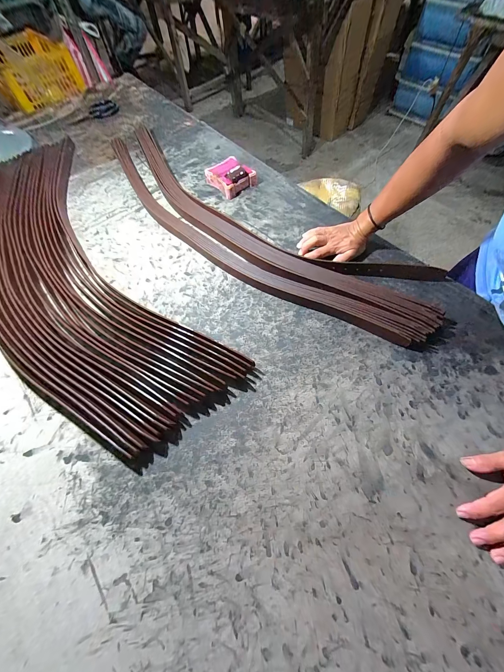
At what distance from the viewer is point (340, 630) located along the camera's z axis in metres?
0.270

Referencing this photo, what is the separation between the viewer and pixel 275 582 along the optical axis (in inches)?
11.80

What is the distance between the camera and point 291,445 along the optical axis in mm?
382

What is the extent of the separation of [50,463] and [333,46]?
7.851 ft

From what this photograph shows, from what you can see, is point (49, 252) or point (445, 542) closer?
point (445, 542)

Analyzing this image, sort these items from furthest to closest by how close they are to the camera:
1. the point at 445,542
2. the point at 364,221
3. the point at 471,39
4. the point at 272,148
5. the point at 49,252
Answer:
the point at 272,148, the point at 471,39, the point at 49,252, the point at 364,221, the point at 445,542

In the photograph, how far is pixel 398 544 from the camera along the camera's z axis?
0.304m

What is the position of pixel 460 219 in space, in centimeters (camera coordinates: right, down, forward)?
(136.4, -74.9, 155.5)

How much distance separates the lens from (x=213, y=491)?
361 millimetres

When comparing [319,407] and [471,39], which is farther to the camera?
[471,39]

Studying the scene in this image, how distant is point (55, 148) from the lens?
0.817 m

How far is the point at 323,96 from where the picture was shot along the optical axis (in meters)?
1.798

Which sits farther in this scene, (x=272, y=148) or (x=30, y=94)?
(x=272, y=148)

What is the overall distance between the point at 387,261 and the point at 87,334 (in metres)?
0.655

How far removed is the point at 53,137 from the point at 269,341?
1050 mm

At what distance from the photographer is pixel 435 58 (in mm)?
1458

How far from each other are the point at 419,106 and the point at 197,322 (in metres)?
2.212

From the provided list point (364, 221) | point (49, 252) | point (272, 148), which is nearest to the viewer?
point (364, 221)

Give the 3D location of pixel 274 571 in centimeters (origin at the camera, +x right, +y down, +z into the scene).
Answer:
(3.1, 31.9, 30.5)

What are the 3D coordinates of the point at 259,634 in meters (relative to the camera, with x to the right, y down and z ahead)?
(0.011, 0.371, 0.277)

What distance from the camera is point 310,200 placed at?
0.664 m

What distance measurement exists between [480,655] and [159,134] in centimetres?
136.5

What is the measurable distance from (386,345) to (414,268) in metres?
0.181
